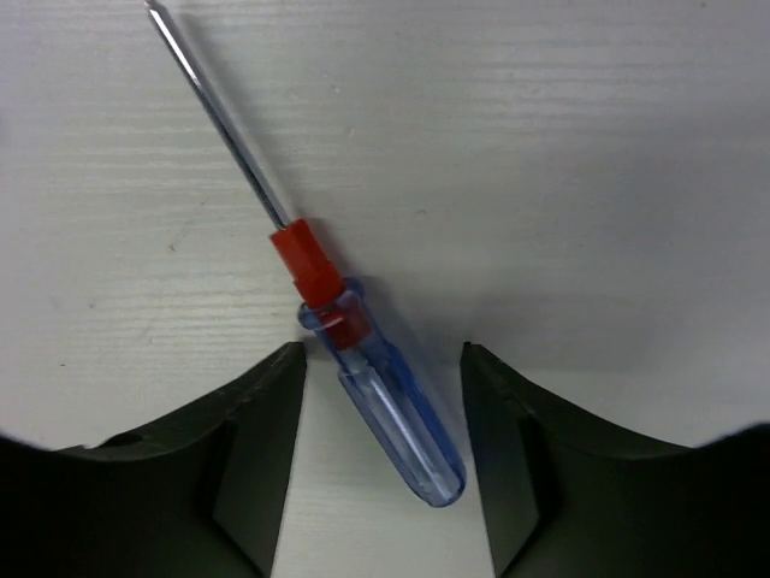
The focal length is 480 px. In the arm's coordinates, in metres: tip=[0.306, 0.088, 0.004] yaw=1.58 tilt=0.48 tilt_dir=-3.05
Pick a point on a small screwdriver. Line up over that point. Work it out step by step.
Small screwdriver: at (380, 384)
Going straight down, the gripper lands at: (380, 353)
Error right in the picture ≈ 0.001 m
Error up in the picture ≈ -0.004 m
Picture right, in the arm's axes = (cos(yaw), sin(yaw)) = (cos(1.58), sin(1.58)) = (-0.009, 1.000)
Picture up, in the arm's axes = (-sin(yaw), cos(yaw)) = (-1.000, -0.009)
Move = error right × picture right + error up × picture up = 0.001 × (-0.009, 1.000) + (-0.004) × (-1.000, -0.009) = (0.004, 0.001) m
New position = tip + move = (0.306, 0.088) + (0.004, 0.001) = (0.310, 0.089) m
Distance to move = √(0.004² + 0.001²) = 0.004 m
Lined up to begin with (within 0.02 m)? 0.004 < 0.02, so yes
